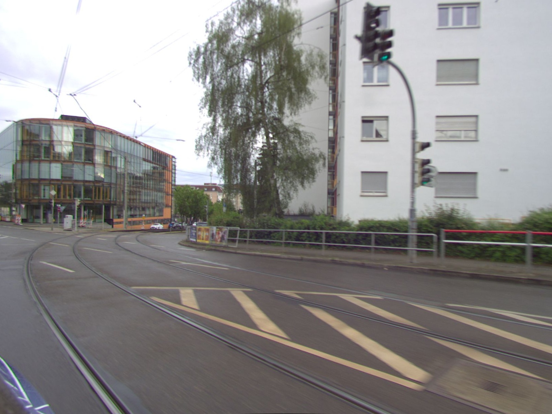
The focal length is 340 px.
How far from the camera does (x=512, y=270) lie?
27.7 feet

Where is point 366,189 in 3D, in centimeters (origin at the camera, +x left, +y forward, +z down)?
(-465, 1748, -85)

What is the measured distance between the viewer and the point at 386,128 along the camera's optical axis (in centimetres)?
1739

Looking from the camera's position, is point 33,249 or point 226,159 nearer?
point 33,249

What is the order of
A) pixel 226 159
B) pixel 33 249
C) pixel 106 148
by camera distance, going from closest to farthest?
1. pixel 33 249
2. pixel 226 159
3. pixel 106 148

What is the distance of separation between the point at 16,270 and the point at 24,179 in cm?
6170

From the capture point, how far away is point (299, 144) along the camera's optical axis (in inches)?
919

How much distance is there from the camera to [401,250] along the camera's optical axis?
12.8 metres

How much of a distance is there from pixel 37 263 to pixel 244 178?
12808mm

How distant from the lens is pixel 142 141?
77632 millimetres

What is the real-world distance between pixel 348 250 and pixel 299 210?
24615mm

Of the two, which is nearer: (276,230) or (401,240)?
(401,240)

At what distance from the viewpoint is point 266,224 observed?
702 inches

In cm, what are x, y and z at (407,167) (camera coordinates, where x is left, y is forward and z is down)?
(-661, 1707, -195)

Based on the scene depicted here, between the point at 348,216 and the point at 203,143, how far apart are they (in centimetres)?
1047

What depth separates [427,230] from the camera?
1247 centimetres

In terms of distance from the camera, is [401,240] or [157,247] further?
[157,247]

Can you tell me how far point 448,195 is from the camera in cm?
1681

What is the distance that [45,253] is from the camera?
13029 millimetres

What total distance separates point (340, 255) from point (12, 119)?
15530mm

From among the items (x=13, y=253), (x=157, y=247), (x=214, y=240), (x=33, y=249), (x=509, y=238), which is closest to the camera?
(x=509, y=238)

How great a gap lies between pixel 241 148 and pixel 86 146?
51.3 meters

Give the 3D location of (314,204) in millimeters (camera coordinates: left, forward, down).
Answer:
(-4181, 37314, -314)
